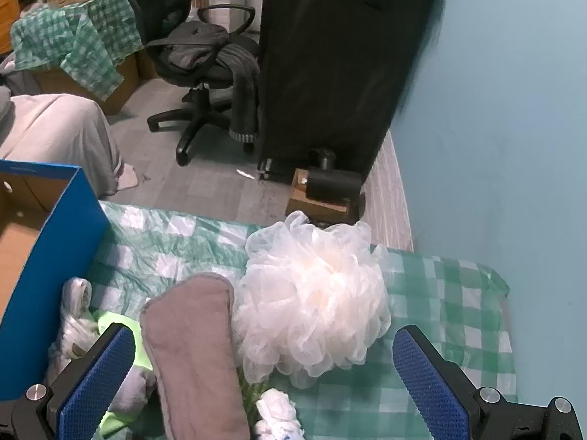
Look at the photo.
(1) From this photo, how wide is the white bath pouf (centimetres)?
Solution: 13.7 cm.
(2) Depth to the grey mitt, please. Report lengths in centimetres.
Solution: 23.9 cm.
